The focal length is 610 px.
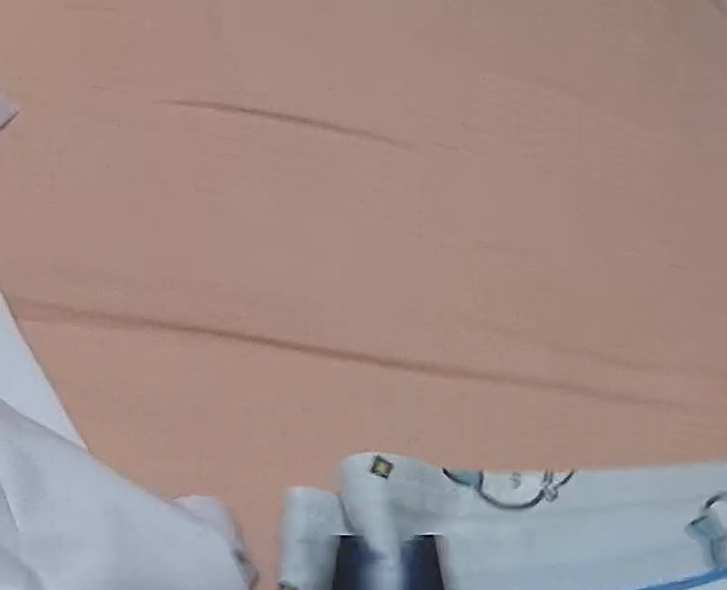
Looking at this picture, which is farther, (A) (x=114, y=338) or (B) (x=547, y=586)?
(A) (x=114, y=338)

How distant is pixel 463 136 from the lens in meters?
0.231

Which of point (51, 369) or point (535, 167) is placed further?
point (535, 167)

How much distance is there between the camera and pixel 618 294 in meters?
0.193

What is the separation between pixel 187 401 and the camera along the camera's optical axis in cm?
13.3

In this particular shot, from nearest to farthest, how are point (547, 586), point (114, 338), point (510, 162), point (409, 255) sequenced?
point (547, 586) → point (114, 338) → point (409, 255) → point (510, 162)

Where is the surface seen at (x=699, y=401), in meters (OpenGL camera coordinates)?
(0.107, -0.031, -0.171)

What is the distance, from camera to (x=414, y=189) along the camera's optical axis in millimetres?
201

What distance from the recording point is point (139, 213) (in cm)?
16.8

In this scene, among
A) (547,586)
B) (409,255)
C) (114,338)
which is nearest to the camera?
(547,586)

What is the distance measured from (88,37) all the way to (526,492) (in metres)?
0.245

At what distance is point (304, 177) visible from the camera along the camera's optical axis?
0.193 m

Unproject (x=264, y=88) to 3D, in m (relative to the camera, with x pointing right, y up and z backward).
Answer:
(-0.038, 0.080, -0.223)

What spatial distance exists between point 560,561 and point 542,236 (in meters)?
0.115

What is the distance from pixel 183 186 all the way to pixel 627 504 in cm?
15.5

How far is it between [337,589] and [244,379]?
0.062 metres

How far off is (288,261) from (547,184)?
4.42 inches

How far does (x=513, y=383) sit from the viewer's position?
158 mm

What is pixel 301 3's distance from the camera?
28.5cm

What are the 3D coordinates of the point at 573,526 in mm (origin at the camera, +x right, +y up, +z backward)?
(49, -53, -128)

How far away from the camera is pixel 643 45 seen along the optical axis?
1.274 ft

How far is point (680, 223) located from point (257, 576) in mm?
221

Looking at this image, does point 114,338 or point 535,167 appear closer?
point 114,338
